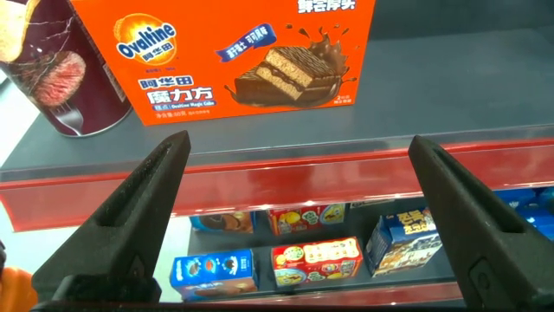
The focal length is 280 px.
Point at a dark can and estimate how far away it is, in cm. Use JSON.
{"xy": [53, 63], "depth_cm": 18.0}
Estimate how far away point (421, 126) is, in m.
0.206
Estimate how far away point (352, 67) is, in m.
0.197
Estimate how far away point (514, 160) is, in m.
0.200
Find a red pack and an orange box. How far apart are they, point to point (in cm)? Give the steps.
Red pack: at (291, 220), depth ≈ 53.9 cm
Orange box: at (212, 59), depth ≈ 18.4 cm
Difference across the image ≈ 19.3 cm
Depth difference = 53.9 - 18.4 = 35.5 cm
Total distance = √(difference across the image² + depth difference²) = √(19.3² + 35.5²) = 40.4 cm
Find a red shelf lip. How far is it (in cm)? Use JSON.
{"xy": [476, 146], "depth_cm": 19.8}
